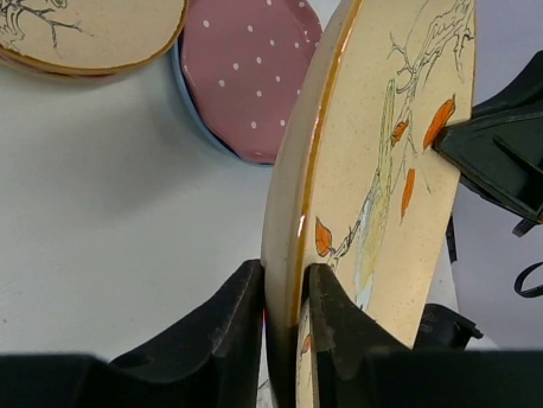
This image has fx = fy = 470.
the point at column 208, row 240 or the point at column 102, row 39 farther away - The point at column 208, row 240
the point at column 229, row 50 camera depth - 0.426 m
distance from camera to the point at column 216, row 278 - 0.442 m
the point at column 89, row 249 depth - 0.358 m
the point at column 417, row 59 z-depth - 0.189 m
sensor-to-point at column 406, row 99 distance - 0.192 m
